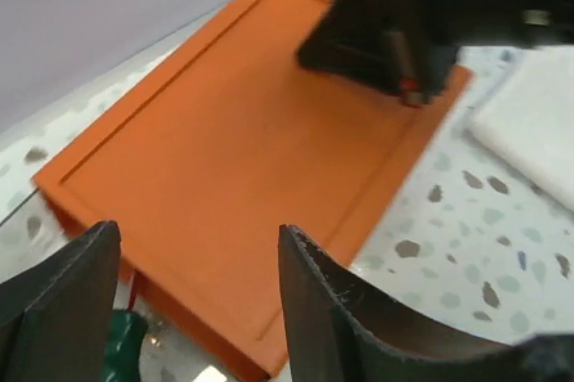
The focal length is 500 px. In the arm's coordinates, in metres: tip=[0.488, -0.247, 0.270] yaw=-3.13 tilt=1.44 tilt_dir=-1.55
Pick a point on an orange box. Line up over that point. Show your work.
Orange box: at (236, 142)
Spot straight below the gripper: (208, 329)
Offset right in the image ≈ 0.014 m
Offset up in the image ≈ 0.105 m
Image right, in the arm's axes = (cos(yaw), sin(yaw)) = (cos(-3.13), sin(-3.13)) = (-1.000, -0.012)
Image up, in the arm's axes = (-sin(yaw), cos(yaw)) = (0.012, -1.000)
Move = offset right · image right + offset up · image up = 0.014 · (-1.000, -0.012) + 0.105 · (0.012, -1.000) = (-0.013, -0.105) m
Goal = tip + move = (0.488, -0.247) + (-0.013, -0.105) = (0.475, -0.352) m
Distance to move = √((-0.013)² + (-0.105)²) = 0.106 m
Lined up before moving (within 0.02 m)? 0.106 ≥ 0.02, so no
